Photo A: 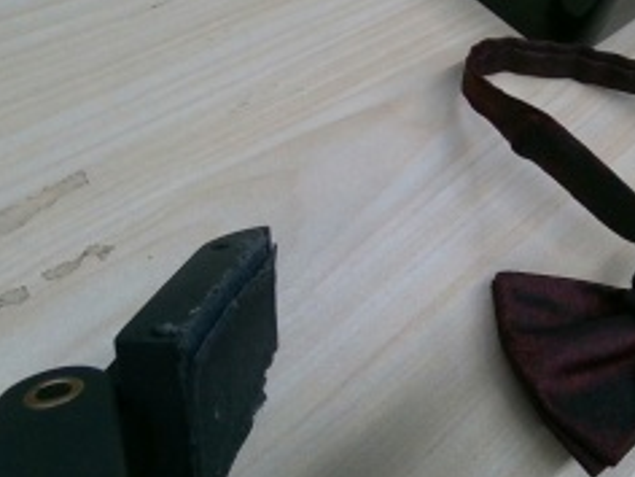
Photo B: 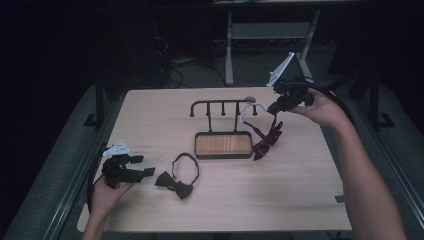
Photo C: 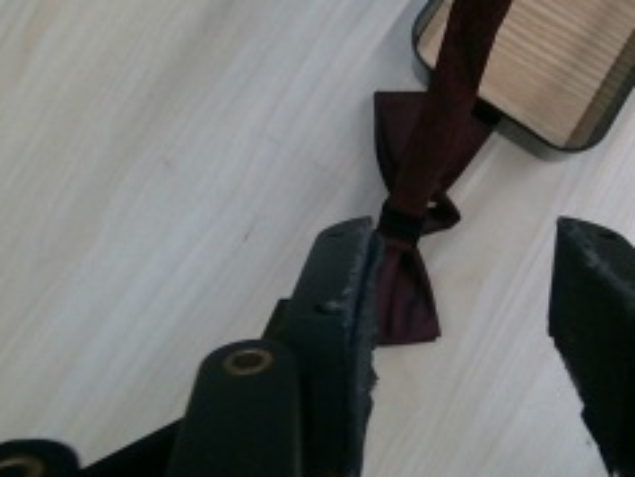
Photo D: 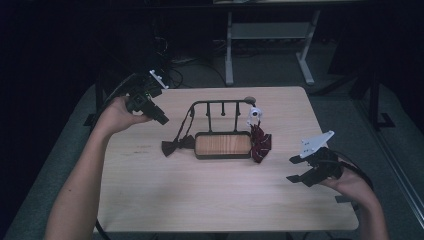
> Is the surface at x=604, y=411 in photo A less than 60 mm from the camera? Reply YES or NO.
NO
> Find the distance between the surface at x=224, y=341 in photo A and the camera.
80 mm
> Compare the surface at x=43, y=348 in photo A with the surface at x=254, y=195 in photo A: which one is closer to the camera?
The surface at x=43, y=348 in photo A
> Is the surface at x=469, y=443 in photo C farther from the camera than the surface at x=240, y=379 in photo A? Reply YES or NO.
YES
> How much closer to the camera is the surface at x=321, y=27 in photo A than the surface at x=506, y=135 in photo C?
45 mm
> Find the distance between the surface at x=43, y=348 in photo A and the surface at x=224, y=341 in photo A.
100 mm
